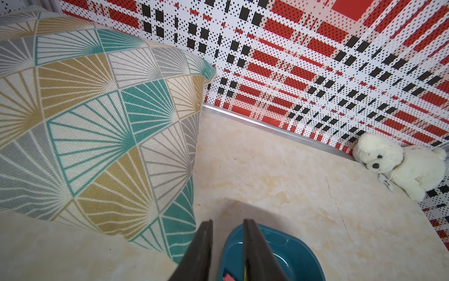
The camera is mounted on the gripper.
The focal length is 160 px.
Question: up or down in the cam view to aim at the pillow near <97, 121>
Reply in plain English.
Answer: Looks like up.

Question: Looking at the gripper, is the pillow near <97, 121> off to its left or its right? Reply in plain English.
Answer: Left.

Question: If we only count the gripper's forward direction, how far is the pillow near <97, 121> from the fingertips? Roughly is fine. Reply in plain English.
Answer: 10 cm.

